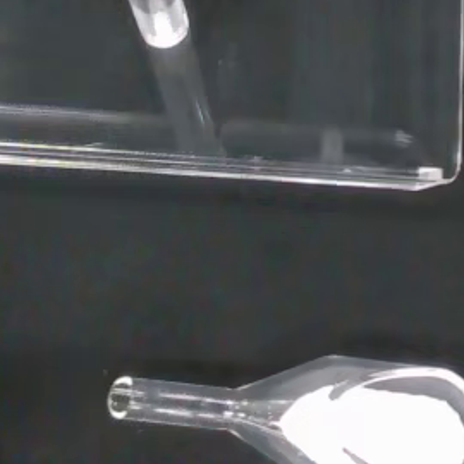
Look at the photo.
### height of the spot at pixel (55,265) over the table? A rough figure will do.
Its height is 0 cm.

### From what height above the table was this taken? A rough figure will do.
The camera is at 32 cm.

